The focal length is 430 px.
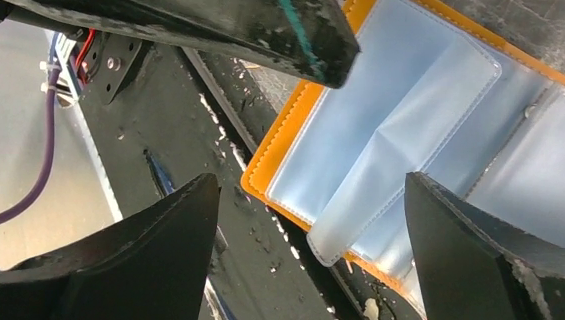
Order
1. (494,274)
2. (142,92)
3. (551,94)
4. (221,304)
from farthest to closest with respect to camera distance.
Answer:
(142,92) > (221,304) > (551,94) > (494,274)

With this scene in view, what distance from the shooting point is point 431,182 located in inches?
4.99

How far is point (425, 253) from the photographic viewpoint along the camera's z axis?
0.121 metres

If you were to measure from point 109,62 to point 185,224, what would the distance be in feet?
0.859

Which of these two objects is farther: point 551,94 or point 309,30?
point 551,94

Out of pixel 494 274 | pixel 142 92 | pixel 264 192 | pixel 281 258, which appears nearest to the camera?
pixel 494 274

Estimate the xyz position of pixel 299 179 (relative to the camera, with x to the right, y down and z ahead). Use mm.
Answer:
(7, 7, 171)

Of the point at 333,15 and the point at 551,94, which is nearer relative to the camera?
the point at 333,15

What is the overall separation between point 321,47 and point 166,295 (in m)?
0.067

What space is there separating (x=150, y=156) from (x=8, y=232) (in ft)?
0.903

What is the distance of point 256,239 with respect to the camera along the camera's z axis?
23.6 centimetres

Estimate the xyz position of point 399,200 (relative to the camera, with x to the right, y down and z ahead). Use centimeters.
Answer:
(4.3, 1.5, 15.7)

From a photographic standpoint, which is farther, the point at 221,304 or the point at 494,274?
the point at 221,304

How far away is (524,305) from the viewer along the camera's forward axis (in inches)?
2.52

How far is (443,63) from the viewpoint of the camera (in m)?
0.144

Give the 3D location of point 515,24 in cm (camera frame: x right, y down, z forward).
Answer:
(8.7, -5.0, 15.2)

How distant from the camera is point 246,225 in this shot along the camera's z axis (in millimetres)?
242

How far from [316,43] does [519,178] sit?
8.8 cm

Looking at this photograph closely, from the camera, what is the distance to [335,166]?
0.166 m

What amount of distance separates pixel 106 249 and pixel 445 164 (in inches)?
4.48

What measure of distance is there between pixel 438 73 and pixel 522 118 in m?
0.032

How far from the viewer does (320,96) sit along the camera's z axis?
16.2 centimetres

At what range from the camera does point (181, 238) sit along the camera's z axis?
0.110 meters
